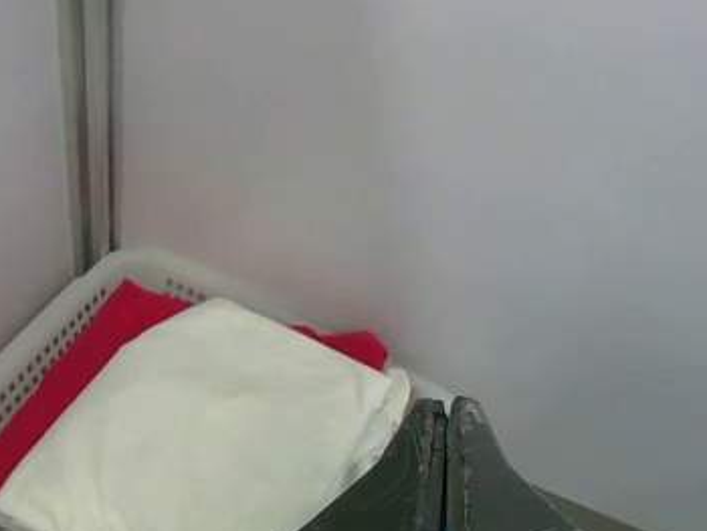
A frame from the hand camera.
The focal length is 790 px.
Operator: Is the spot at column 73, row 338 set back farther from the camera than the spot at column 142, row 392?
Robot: Yes.
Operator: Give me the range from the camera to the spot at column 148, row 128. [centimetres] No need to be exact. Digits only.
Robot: 63
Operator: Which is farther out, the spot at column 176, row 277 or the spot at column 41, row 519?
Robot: spot at column 176, row 277
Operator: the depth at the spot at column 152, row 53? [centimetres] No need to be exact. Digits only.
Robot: 58
